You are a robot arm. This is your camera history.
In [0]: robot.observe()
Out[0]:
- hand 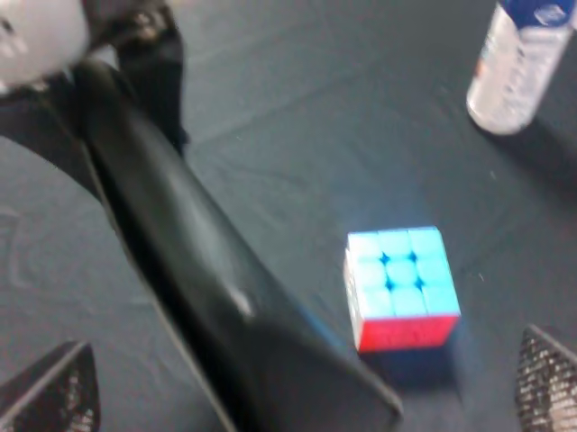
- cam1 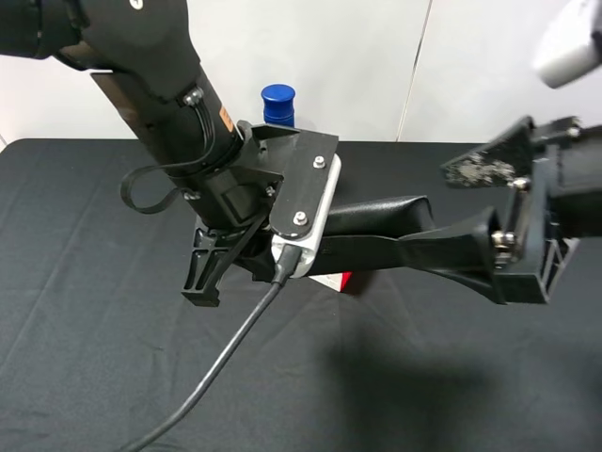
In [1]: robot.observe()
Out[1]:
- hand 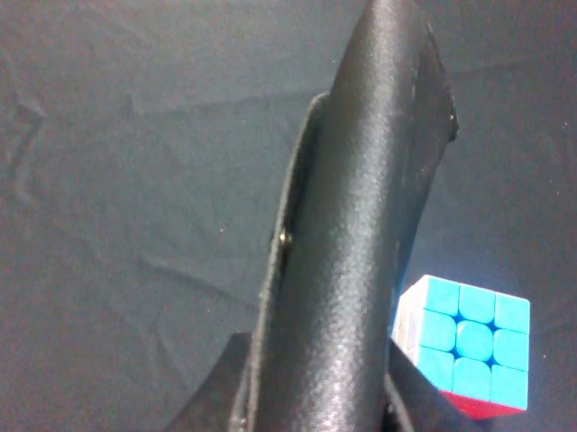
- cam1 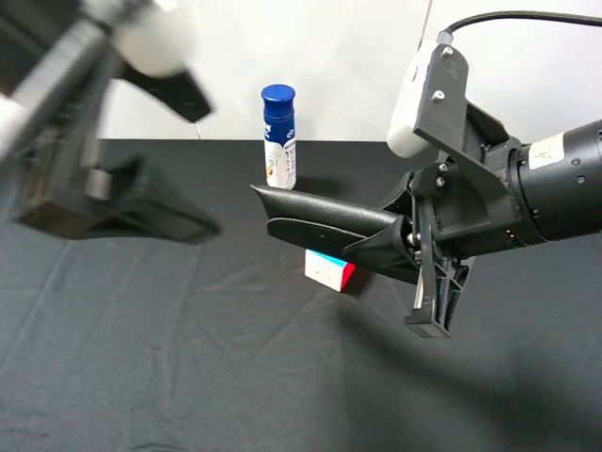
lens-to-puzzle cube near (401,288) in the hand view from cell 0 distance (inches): 12
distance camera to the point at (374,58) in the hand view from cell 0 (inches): 18
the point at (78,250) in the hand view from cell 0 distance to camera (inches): 15
